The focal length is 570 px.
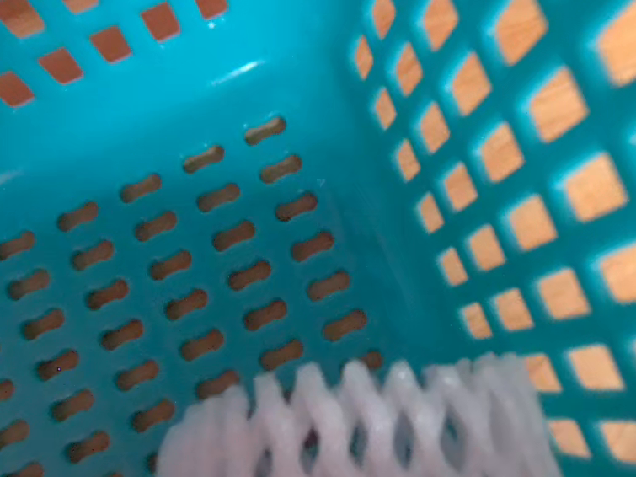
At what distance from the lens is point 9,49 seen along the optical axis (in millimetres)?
107

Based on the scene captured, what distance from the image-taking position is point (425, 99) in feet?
0.337

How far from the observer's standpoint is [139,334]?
127 mm

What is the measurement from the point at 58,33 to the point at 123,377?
0.066 metres

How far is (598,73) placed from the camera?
6.6cm

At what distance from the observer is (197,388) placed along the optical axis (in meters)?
0.124

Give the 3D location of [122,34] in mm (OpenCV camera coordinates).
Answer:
(-38, -36, 115)

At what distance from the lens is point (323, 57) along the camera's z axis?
13.0cm

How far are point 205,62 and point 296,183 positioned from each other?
31 mm

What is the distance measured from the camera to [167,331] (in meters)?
0.125

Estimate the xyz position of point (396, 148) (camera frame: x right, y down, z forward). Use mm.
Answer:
(16, -17, 118)

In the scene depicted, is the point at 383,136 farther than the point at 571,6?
Yes

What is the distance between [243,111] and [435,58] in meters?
0.051

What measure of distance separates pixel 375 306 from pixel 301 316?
0.65 inches

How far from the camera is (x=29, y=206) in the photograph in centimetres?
13.0

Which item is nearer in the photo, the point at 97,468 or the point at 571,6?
the point at 571,6

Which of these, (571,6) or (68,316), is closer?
(571,6)

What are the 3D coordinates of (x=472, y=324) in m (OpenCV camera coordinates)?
(0.032, 0.017, 0.114)

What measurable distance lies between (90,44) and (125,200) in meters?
0.032

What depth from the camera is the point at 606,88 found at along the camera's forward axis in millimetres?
65

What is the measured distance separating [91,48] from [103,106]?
0.58 inches
